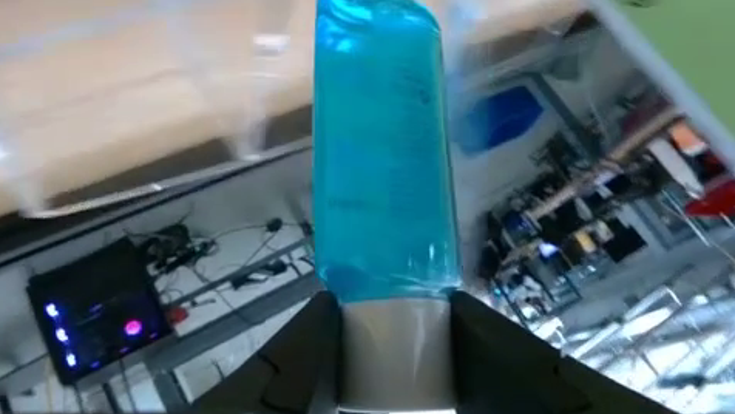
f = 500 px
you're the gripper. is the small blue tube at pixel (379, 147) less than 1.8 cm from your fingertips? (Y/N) N.
